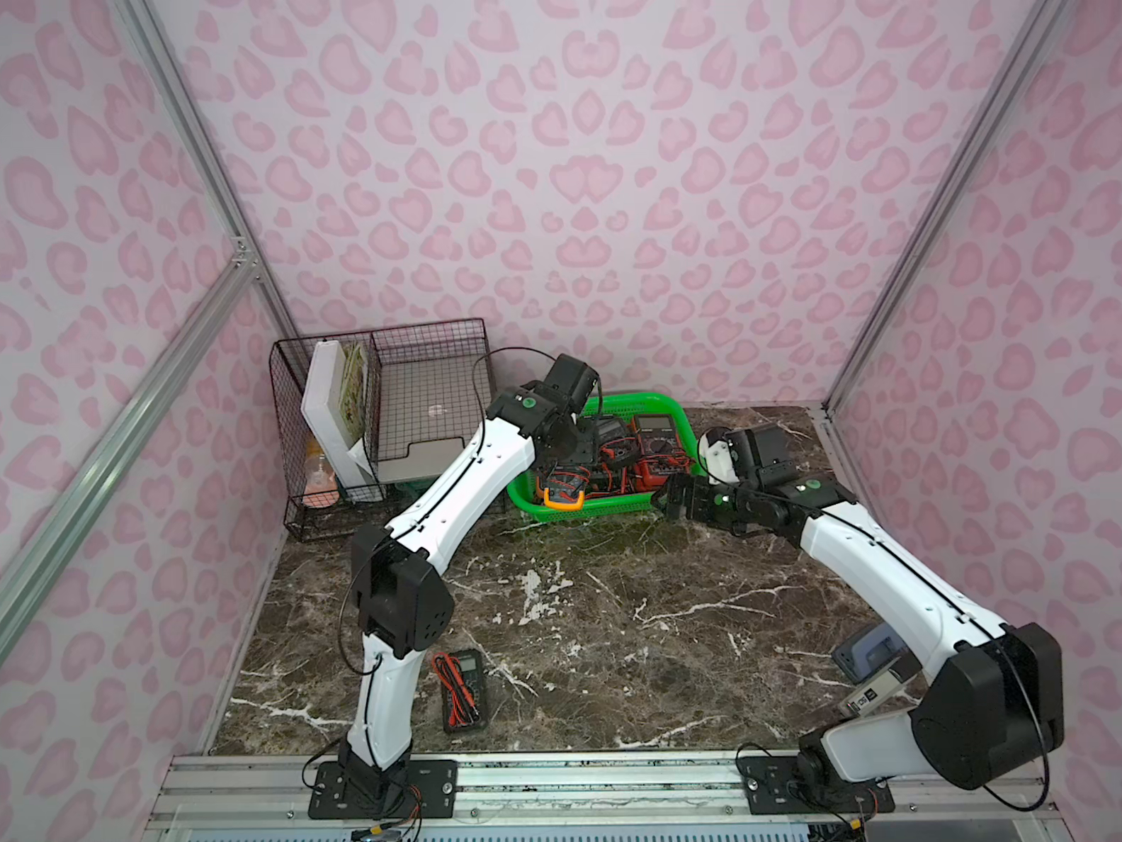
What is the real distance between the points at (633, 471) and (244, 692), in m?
0.76
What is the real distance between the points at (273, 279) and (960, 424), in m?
1.26
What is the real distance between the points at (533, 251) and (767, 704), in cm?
86.9
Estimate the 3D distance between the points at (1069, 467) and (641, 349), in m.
0.71
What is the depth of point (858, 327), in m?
1.12
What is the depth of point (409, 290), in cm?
103.8
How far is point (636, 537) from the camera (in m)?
1.02
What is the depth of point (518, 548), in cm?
100.8
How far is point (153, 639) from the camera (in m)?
0.75
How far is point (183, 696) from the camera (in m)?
0.81
